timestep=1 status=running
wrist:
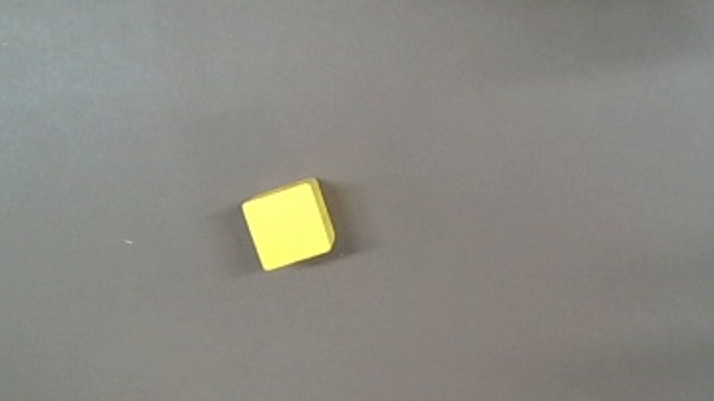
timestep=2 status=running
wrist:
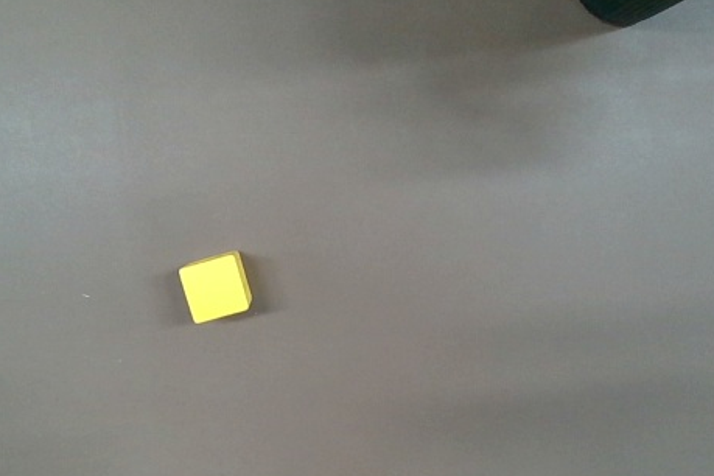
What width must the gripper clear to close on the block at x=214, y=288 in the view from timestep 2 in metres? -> 0.057
